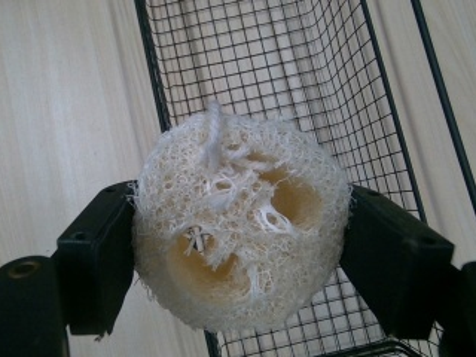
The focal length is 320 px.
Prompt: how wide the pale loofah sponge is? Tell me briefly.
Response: Roughly 51 millimeters.

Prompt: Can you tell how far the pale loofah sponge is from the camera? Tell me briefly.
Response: 73 millimeters, roughly.

